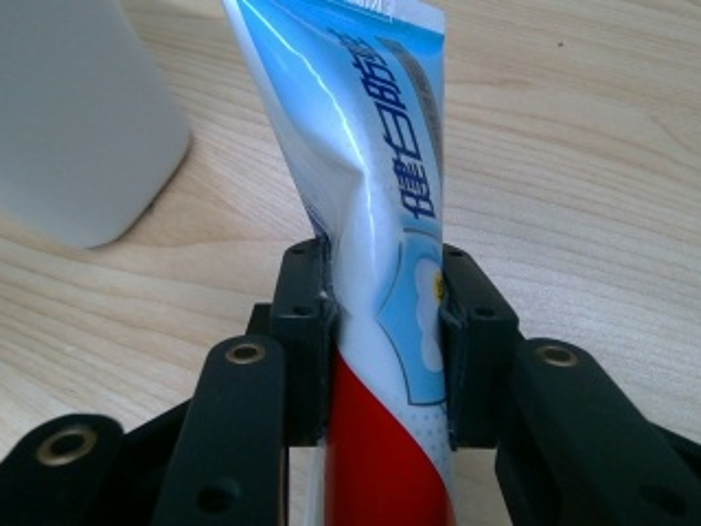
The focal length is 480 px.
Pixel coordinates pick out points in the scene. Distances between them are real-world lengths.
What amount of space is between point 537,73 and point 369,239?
143 millimetres

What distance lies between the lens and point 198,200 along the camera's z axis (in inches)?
7.15

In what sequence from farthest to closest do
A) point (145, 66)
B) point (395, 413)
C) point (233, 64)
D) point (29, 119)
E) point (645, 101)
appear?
point (233, 64) → point (645, 101) → point (145, 66) → point (29, 119) → point (395, 413)

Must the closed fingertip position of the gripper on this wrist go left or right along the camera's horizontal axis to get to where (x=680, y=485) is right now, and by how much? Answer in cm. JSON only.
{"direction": "right", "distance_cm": 2.9}

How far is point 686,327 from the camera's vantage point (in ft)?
0.48

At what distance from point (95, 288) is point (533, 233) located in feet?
0.52

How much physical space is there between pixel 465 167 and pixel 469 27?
6.8 centimetres

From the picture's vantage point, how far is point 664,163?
16.7 centimetres

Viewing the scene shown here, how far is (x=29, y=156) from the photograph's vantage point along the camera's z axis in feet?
0.42

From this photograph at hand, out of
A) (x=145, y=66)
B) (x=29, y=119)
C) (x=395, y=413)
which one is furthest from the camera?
(x=145, y=66)

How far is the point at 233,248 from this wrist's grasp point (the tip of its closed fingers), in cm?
7.7

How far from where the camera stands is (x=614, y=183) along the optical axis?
166 mm

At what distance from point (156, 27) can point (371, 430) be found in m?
0.22

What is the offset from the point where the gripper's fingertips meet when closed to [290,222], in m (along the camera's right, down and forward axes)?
(-0.027, -0.021, 0.061)

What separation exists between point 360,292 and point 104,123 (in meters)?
0.11

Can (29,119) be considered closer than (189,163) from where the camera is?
Yes

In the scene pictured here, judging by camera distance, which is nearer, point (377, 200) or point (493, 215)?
point (377, 200)

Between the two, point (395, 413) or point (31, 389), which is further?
point (31, 389)

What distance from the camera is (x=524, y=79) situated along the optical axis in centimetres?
18.6

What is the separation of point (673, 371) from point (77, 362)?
7.54 inches

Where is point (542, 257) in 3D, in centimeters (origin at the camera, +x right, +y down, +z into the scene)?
(6.3, -0.2, 15.9)

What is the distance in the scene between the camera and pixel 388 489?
3.02 inches

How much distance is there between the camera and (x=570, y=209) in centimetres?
16.4

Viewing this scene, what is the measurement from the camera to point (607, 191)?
0.541 ft

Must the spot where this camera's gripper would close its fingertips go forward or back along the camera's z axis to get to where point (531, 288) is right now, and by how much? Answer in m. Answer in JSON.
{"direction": "forward", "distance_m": 0.043}

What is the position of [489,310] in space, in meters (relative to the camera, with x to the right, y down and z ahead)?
(0.023, 0.008, 0.078)

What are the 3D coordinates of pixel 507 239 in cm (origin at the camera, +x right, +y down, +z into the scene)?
(5.3, -0.8, 16.2)
